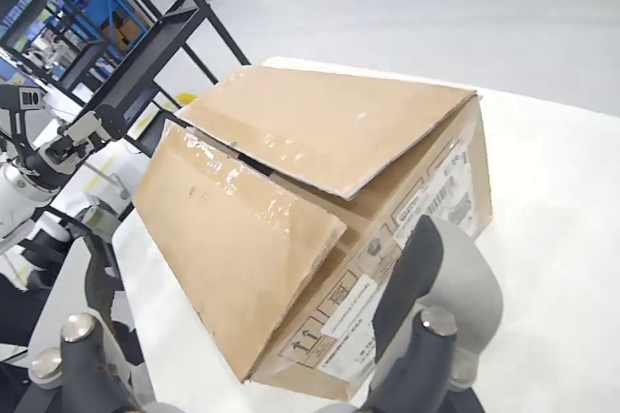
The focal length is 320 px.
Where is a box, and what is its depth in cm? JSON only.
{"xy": [281, 211], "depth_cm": 22.4}
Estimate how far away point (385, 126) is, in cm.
21.3
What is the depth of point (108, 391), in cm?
6.3
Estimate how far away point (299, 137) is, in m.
0.248
